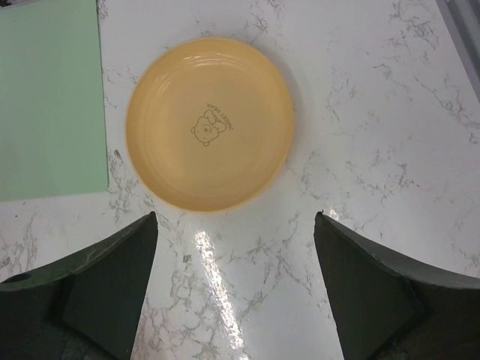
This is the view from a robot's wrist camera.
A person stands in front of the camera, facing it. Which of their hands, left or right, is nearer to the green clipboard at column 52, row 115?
right
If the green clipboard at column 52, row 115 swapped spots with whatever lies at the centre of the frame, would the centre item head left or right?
left
